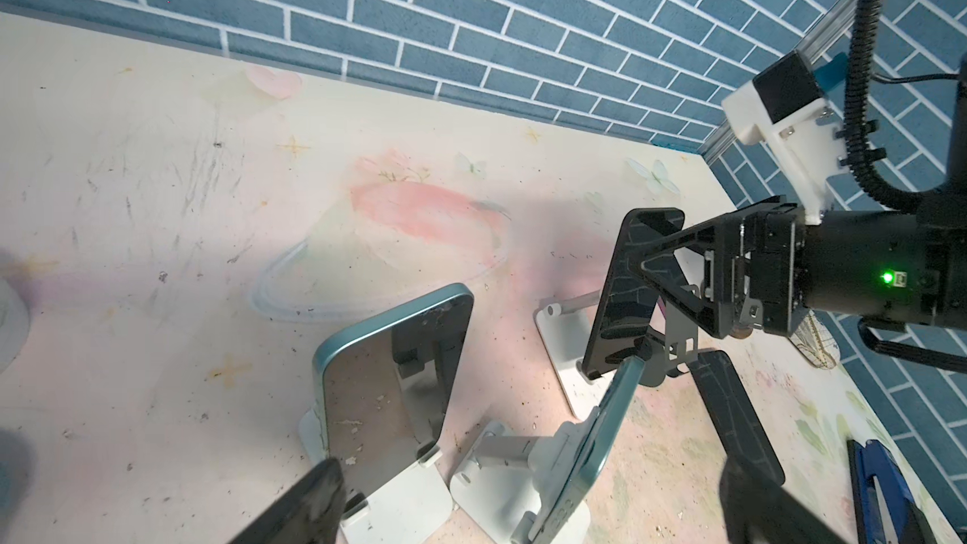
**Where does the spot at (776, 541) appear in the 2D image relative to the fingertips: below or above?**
below

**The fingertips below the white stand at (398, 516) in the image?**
no

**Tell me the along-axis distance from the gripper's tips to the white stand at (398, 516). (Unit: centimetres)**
about 9.6 cm

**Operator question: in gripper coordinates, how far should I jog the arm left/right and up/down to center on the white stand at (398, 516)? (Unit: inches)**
left: 3.4 in, down: 7.0 in

